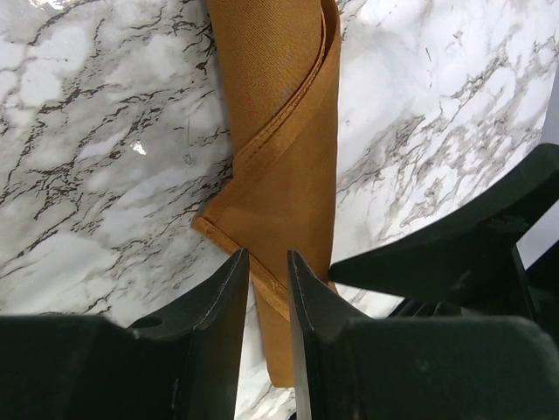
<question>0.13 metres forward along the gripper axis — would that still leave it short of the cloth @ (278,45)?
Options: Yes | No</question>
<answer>No</answer>
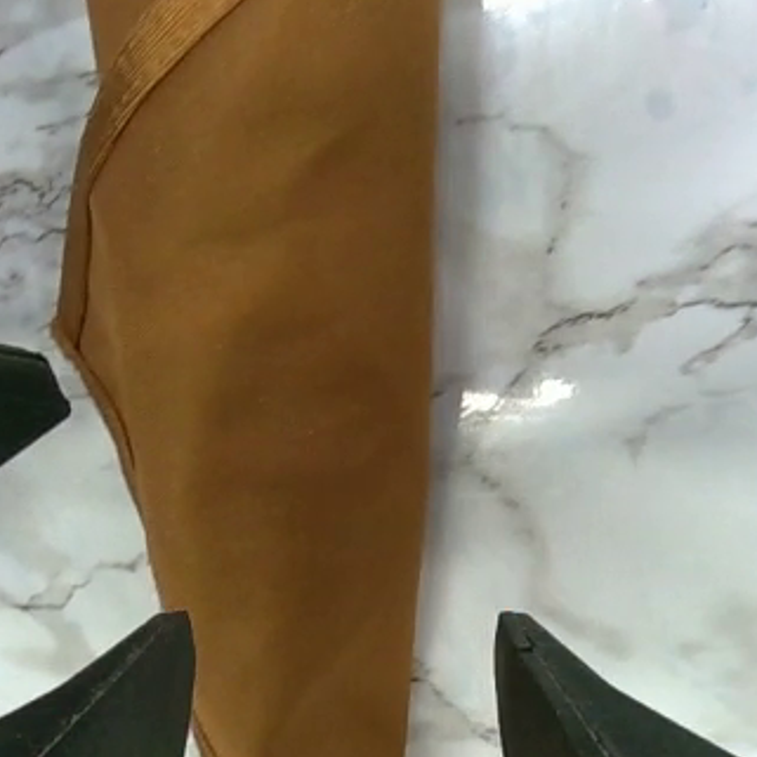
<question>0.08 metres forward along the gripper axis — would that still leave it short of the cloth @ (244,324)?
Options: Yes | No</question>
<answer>No</answer>
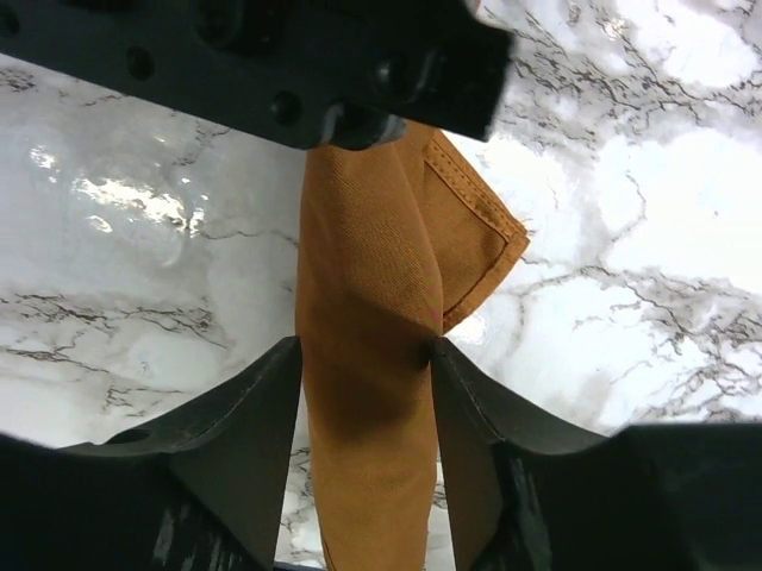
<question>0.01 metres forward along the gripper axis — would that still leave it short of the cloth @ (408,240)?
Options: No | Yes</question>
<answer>Yes</answer>
